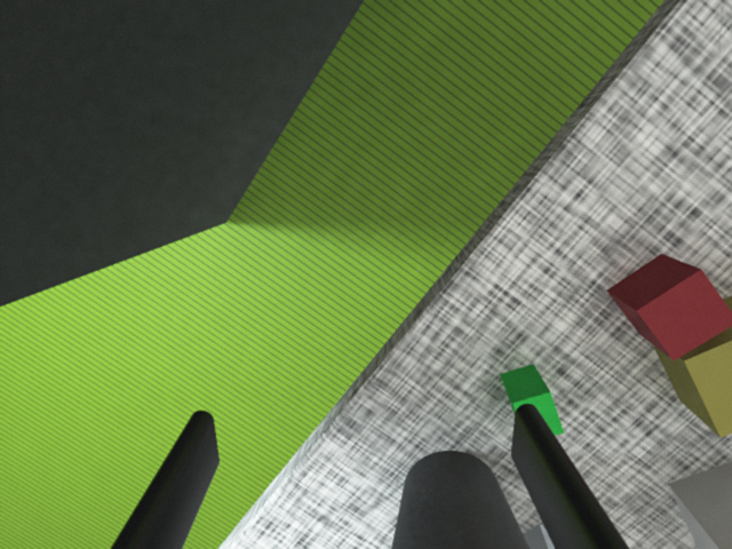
Say how far the block at (532,391) is from point (150,136). [m] Leave out the unit. 0.471
Okay, the block at (532,391) versus point (512,6): which one's closer to the camera? block at (532,391)
For this photo, is point (146,348) or point (157,191) closer to the camera? point (157,191)
Range to point (100,494)? [m] Leave out the unit. 1.240
What depth would a depth sensor at the camera report for point (150,136)? [m] Leave out the unit. 0.488
What's the distance from my viewpoint to point (316,9)? [m] Leave out the unit. 0.673
I'd like the distance from the camera to point (220,180). [m] Leave out the unit. 0.778
